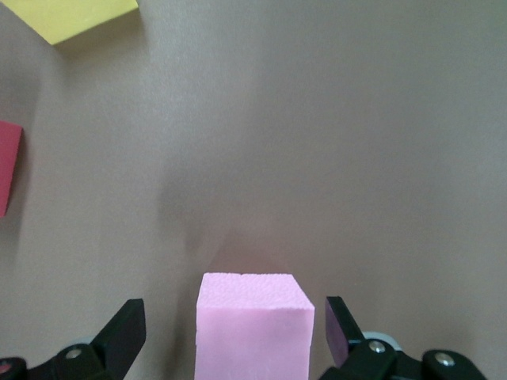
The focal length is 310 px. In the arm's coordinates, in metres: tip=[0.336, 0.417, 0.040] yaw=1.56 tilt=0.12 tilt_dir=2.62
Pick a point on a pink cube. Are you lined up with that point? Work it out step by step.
Pink cube: pixel (253, 324)
Where the gripper would land: (235, 302)
Error right in the picture ≈ 0.009 m
Error up in the picture ≈ -0.004 m
Picture right, in the arm's axes = (cos(yaw), sin(yaw)) = (cos(1.56), sin(1.56)) = (0.011, 1.000)
Picture up, in the arm's axes = (-sin(yaw), cos(yaw)) = (-1.000, 0.011)
Move = error right × picture right + error up × picture up = 0.009 × (0.011, 1.000) + (-0.004) × (-1.000, 0.011) = (0.004, 0.009) m
Target = tip + move = (0.336, 0.417) + (0.004, 0.009) = (0.340, 0.426) m
Distance to move = √(0.004² + 0.009²) = 0.010 m
Lined up (within 0.02 m)? 0.010 < 0.02, so yes
